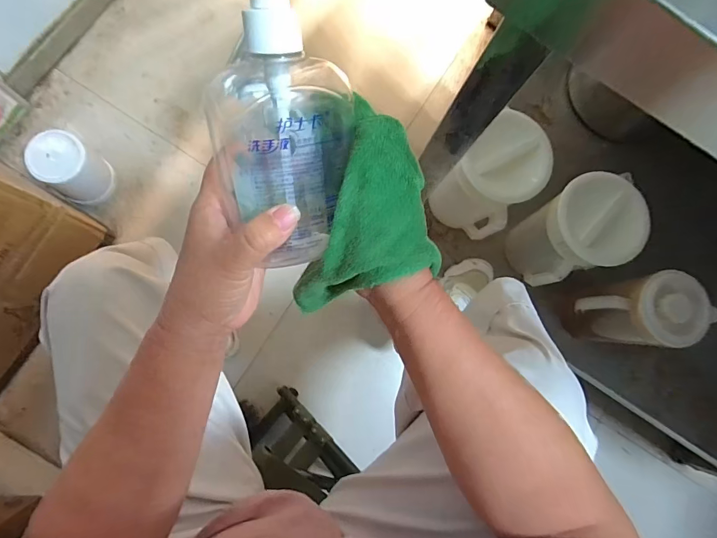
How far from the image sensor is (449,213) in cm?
75.7

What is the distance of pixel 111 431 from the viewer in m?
0.264

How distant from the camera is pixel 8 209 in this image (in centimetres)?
61.3

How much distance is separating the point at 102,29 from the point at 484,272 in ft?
3.542

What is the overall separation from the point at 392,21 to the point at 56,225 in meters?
0.907

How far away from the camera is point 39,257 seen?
28.24 inches

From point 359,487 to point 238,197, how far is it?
1.150 feet

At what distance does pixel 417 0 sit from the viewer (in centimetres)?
104.5

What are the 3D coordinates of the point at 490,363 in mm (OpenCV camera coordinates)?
(93, 67, 277)

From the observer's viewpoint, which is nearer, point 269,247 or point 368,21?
point 269,247

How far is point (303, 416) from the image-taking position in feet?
2.630

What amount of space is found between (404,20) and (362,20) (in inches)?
4.42

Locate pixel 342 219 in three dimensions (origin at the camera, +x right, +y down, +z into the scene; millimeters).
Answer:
(-10, -31, 257)

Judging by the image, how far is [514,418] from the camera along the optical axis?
267 millimetres

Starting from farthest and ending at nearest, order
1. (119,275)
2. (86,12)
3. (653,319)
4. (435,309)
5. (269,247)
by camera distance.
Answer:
1. (86,12)
2. (653,319)
3. (119,275)
4. (435,309)
5. (269,247)

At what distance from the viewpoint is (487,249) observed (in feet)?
2.851

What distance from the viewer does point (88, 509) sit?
260 millimetres

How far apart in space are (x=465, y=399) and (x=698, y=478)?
3.861 ft

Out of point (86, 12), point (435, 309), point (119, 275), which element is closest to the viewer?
point (435, 309)

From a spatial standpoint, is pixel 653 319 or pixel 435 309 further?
pixel 653 319

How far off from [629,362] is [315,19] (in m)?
1.117

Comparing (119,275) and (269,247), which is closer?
(269,247)

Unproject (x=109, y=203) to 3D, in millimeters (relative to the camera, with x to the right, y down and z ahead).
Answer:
(-572, -148, 921)
